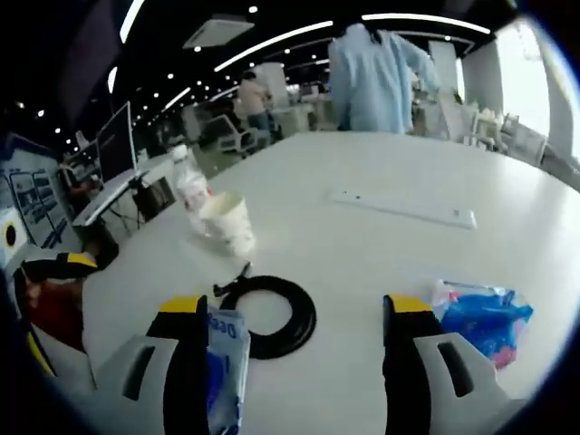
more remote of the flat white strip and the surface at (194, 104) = the surface at (194, 104)
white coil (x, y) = not in the image
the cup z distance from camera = 246mm
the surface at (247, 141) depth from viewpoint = 2372mm
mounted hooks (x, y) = mounted hooks not found
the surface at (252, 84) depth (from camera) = 2702mm
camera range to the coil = 190mm
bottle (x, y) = (190, 186)
